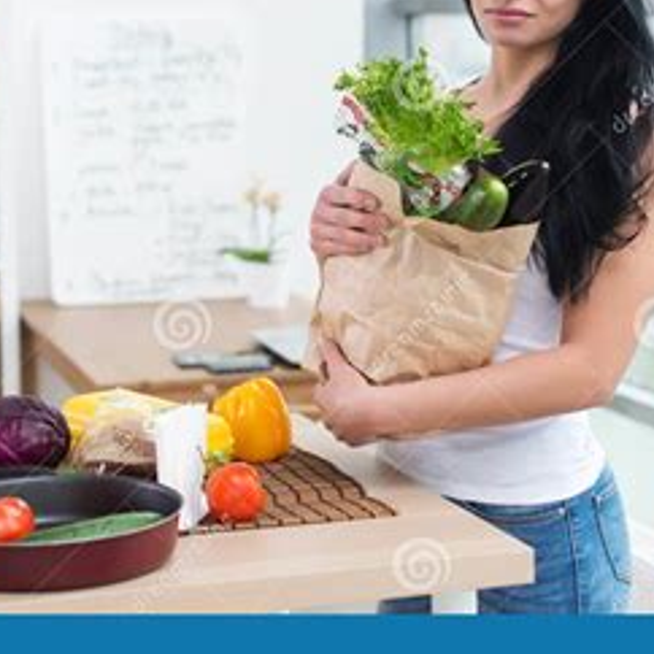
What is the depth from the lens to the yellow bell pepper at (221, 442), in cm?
241.0
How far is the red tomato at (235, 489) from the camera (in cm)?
220.9
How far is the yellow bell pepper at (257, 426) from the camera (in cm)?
248.2
